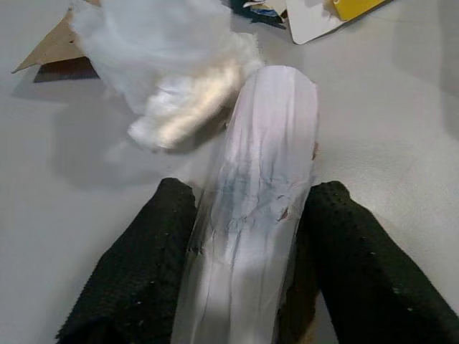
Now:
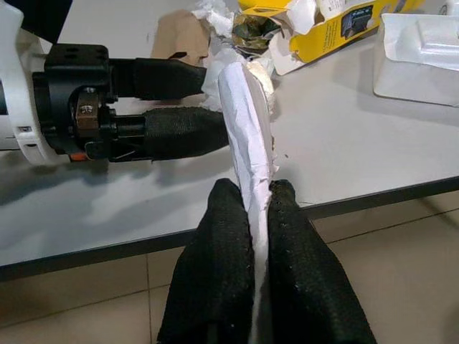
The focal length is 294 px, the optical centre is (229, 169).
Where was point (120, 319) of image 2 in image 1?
hidden
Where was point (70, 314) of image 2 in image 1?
hidden
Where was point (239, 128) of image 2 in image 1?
moved
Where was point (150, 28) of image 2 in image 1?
out of view
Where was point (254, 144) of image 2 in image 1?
moved
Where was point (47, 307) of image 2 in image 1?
hidden
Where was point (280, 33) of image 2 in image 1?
out of view
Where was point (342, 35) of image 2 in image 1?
out of view
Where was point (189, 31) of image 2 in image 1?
out of view
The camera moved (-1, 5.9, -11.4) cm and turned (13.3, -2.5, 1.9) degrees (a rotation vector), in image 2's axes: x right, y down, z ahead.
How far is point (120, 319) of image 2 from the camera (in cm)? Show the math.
In image 1: hidden, so can't triangulate
Depth ≈ 80.4 cm
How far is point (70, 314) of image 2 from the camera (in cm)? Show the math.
In image 1: hidden, so can't triangulate
Depth ≈ 82.1 cm
